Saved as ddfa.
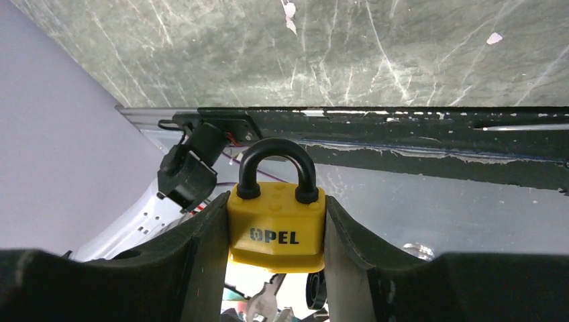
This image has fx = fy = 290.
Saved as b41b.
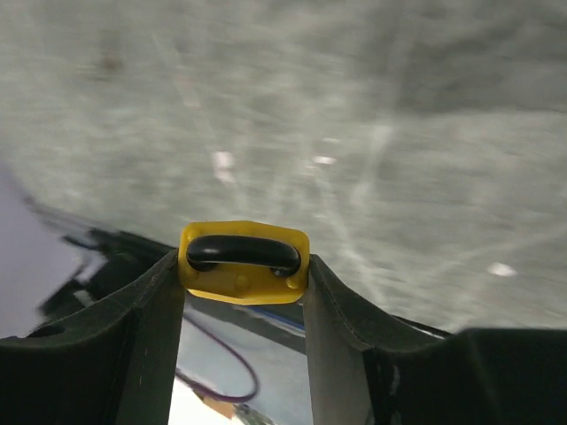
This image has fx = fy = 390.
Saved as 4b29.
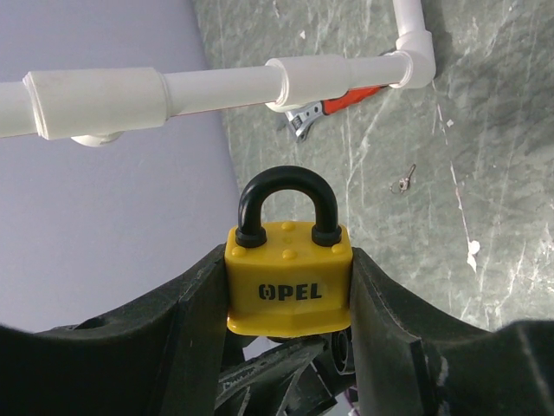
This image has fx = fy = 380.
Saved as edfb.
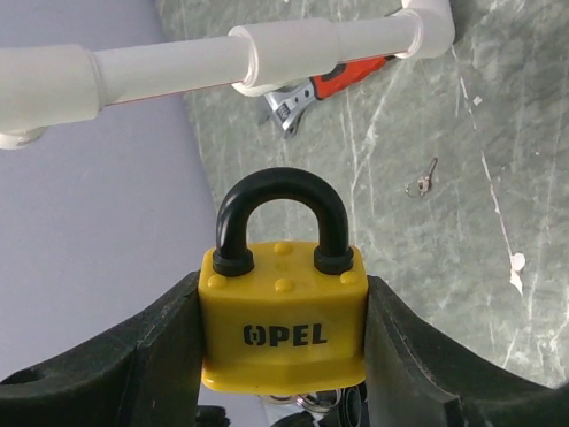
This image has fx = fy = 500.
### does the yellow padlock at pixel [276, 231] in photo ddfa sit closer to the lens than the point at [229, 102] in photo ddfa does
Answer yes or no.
yes

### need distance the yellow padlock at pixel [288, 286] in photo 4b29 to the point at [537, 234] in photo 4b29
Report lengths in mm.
Estimated: 287 millimeters.

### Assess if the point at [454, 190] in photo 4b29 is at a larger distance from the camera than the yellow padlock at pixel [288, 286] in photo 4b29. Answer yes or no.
yes

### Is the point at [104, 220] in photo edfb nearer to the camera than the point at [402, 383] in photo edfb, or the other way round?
That would be the point at [402, 383] in photo edfb.

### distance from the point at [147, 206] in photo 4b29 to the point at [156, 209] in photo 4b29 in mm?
It comes to 17 millimeters.

